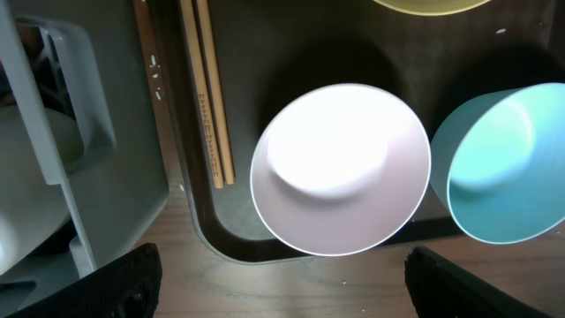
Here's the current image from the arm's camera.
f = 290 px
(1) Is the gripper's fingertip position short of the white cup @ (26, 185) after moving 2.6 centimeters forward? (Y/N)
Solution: Y
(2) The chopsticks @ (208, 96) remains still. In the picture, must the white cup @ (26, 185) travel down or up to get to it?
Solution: up
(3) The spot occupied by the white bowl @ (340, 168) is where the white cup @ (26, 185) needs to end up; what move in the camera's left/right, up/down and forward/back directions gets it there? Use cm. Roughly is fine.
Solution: right: 17, then up: 1, then forward: 10
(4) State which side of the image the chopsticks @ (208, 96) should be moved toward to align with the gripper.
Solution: right
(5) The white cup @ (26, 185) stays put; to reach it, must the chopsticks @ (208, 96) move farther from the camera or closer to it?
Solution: closer
